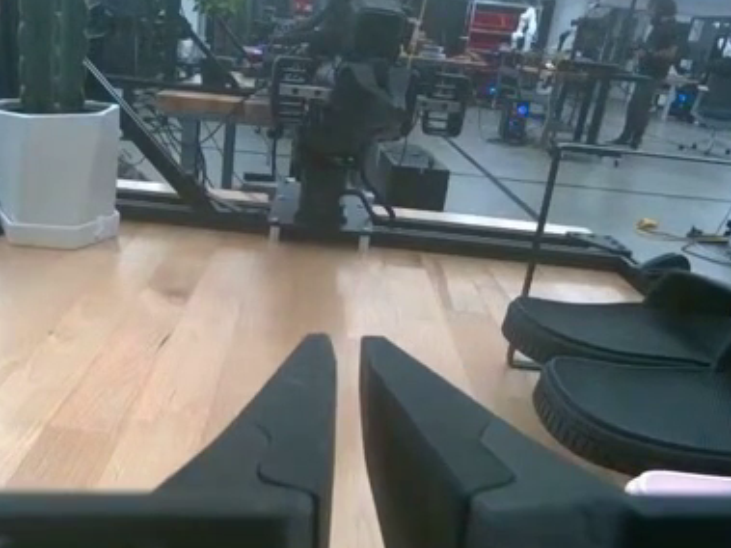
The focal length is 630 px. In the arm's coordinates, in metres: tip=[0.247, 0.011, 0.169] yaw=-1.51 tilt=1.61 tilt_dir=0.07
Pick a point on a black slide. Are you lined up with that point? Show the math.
Black slide: pixel (668, 330)
Going straight down, the gripper lands: below the picture
Error right in the picture ≈ 0.250 m
Error up in the picture ≈ 0.290 m
Picture right, in the arm's axes = (cos(yaw), sin(yaw)) = (cos(-1.51), sin(-1.51)) = (0.061, -0.998)
Picture up, in the arm's axes = (-sin(yaw), cos(yaw)) = (0.998, 0.061)
Move = error right × picture right + error up × picture up = 0.250 × (0.061, -0.998) + 0.290 × (0.998, 0.061) = (0.305, -0.232) m
New position = tip + move = (0.247, 0.011) + (0.305, -0.232) = (0.552, -0.221) m
Length of the move = √(0.305² + (-0.232)²) = 0.383 m
Lined up (within 0.02 m)? 0.383 ≥ 0.02, so no
